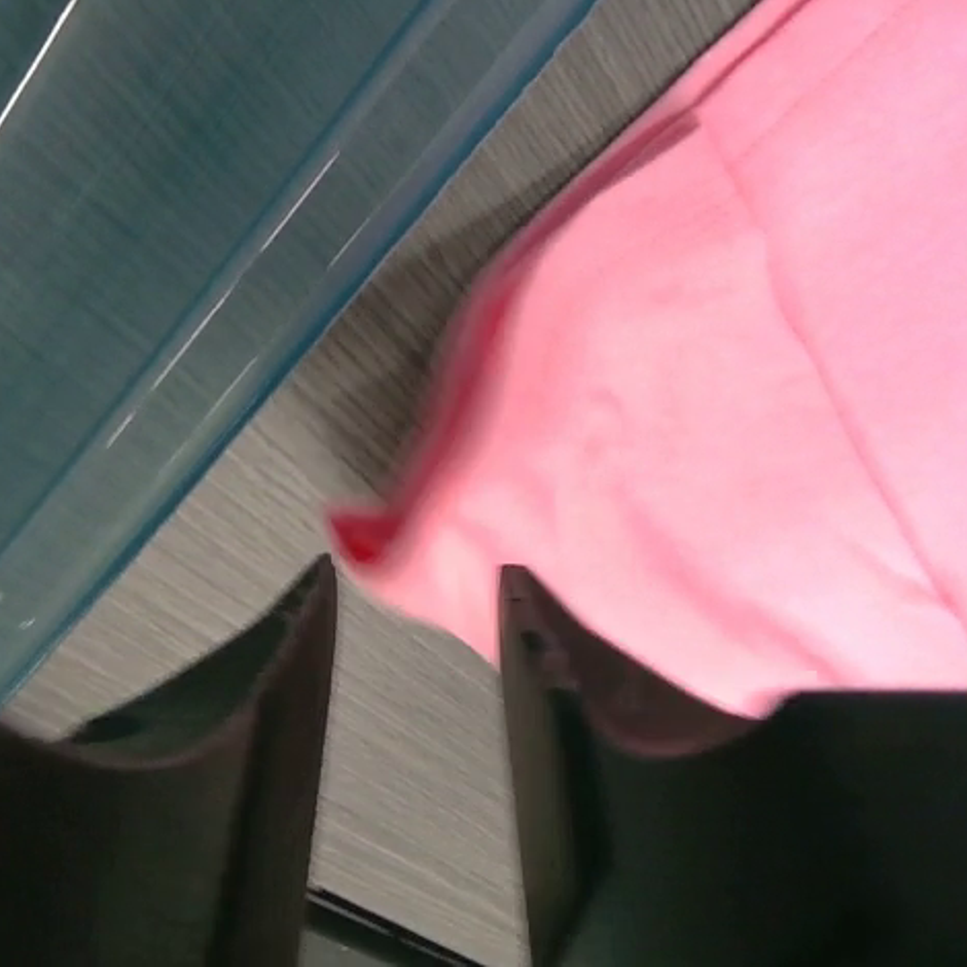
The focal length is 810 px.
1. Would turning the camera left reduce the error in centring the translucent blue bin @ [79, 206]?
Yes
2. Because of the pink cloth @ [764, 400], which side of the frame is the risky lane, left or right?
Right
